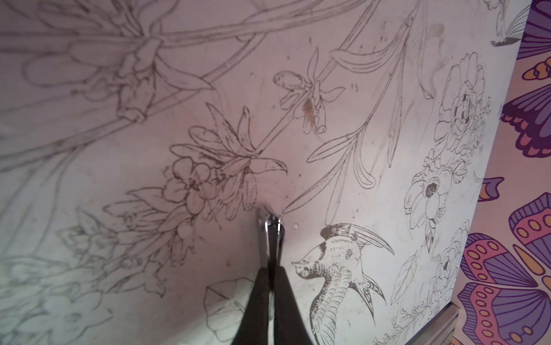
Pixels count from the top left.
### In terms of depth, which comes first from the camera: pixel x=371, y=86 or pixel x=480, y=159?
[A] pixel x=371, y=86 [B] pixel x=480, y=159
A

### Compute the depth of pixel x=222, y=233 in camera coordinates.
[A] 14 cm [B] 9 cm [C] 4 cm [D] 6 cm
B

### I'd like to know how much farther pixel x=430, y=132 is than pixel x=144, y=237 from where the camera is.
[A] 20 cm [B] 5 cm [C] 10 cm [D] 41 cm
C

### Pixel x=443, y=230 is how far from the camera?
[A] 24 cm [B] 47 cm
A

